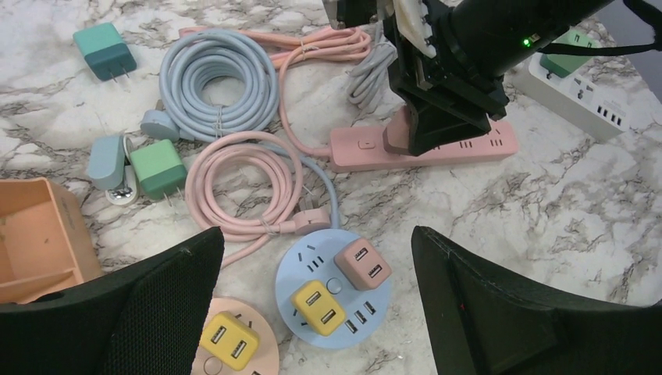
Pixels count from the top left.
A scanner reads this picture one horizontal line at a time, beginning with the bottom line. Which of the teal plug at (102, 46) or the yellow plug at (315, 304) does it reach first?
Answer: the yellow plug
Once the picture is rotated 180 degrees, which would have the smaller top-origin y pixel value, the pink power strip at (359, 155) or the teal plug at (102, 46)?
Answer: the pink power strip
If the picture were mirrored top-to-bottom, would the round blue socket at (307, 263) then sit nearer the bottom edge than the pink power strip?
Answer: no
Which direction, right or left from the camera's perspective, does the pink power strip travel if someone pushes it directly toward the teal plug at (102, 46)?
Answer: left
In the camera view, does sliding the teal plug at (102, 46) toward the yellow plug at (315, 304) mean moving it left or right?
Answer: right
